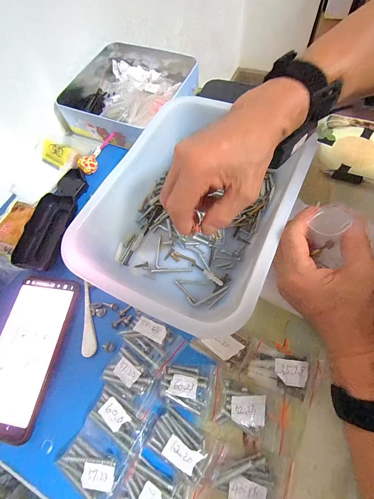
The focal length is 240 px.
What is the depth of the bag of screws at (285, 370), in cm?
23.7
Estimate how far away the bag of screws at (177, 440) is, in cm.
21.6
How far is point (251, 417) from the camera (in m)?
0.220
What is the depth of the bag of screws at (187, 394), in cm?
23.8
